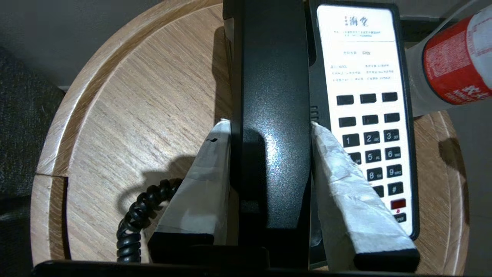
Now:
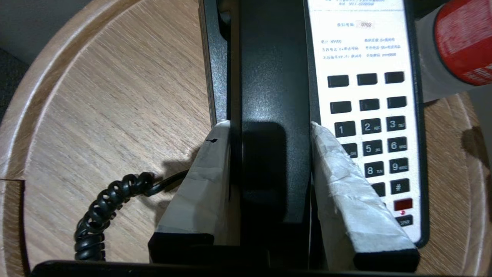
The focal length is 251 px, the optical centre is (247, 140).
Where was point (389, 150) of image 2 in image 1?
[387, 157]
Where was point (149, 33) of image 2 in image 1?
[181, 48]
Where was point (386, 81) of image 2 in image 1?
[383, 100]
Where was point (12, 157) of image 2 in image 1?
[59, 156]
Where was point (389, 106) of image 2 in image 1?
[385, 121]
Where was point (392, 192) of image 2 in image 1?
[389, 193]
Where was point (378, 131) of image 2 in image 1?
[378, 142]
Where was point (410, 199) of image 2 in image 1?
[404, 199]
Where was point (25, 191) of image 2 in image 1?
[68, 187]
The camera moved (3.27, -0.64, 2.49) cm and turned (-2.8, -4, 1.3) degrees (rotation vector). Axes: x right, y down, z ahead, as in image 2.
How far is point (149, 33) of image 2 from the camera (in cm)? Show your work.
In image 1: (181, 48)
Lens distortion: small
Without the rotation = (181, 48) rotated by (2.8, 4, -1.3) degrees = (196, 37)
Shift in x = 196 - 149 = 47 px
Pixels from centre = 196 - 247 = -51 px
Depth = (focal length * move right - pixels from centre * move ahead) / shift = (251 * 3.27 - (-51) * 2.49) / 47 = (820.77 - (-126.99)) / 47 = 947.76 / 47 = 20.2 cm
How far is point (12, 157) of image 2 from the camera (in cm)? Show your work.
In image 1: (59, 156)
Lens distortion: small
Without the rotation = (59, 156) rotated by (2.8, 4, -1.3) degrees = (86, 147)
Shift in x = 86 - 12 = 74 px
Pixels from centre = 86 - 247 = -161 px
Depth = (focal length * move right - pixels from centre * move ahead) / shift = (251 * 3.27 - (-161) * 2.49) / 74 = (820.77 - (-400.89)) / 74 = 1221.66 / 74 = 16.5 cm
